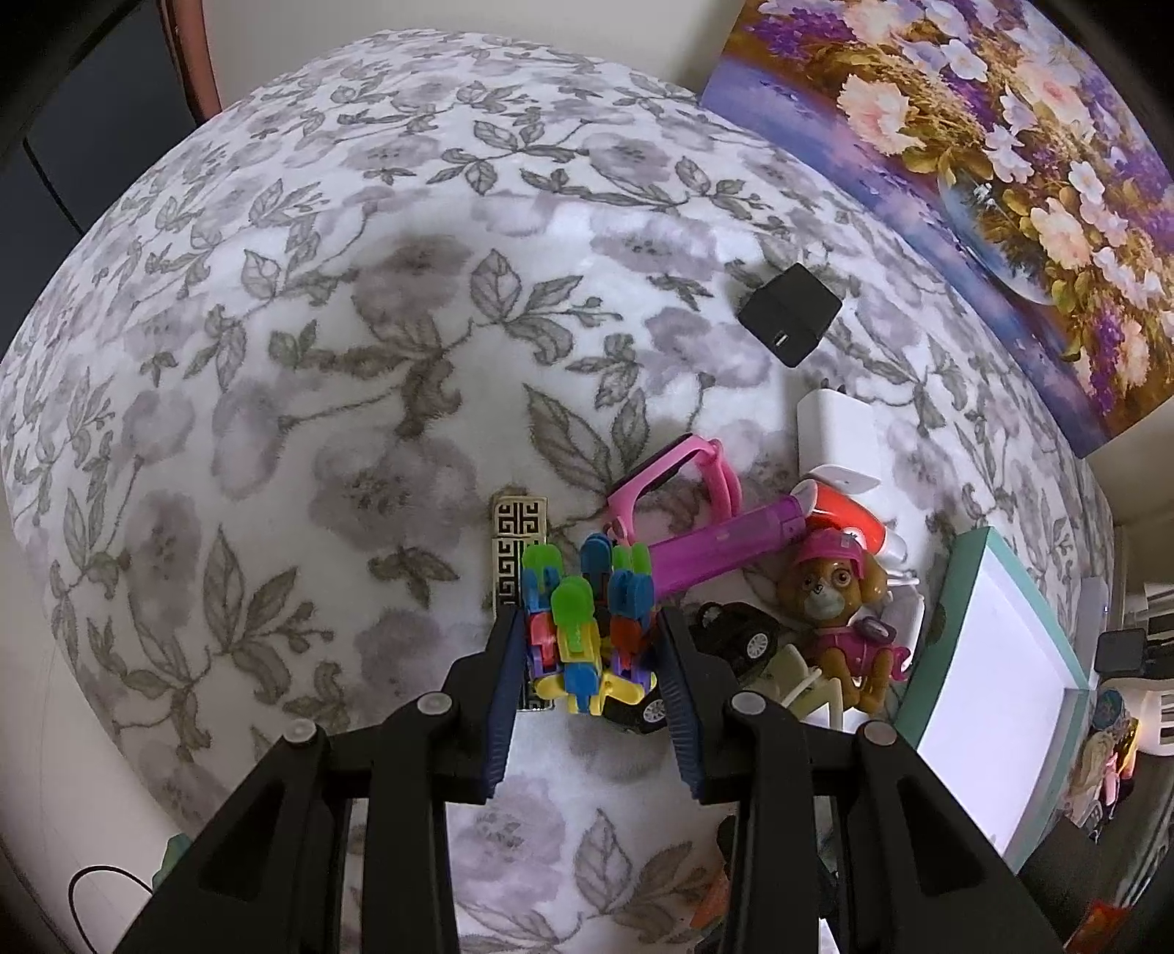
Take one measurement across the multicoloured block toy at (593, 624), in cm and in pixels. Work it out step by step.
True size: about 3.2 cm
Edges: (527, 630), (651, 619)
Apparent size = sqrt((651 - 527)^2 + (630 - 619)^2) = 124 px
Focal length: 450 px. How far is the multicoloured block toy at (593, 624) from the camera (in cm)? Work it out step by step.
Depth = focal length * true size / apparent size = 450 * 3.2 / 124 = 11.6 cm
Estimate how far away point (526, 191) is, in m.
0.23
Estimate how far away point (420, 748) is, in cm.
6.3
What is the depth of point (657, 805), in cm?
15.7
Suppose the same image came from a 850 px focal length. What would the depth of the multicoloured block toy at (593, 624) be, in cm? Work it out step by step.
Depth = focal length * true size / apparent size = 850 * 3.2 / 124 = 21.9 cm
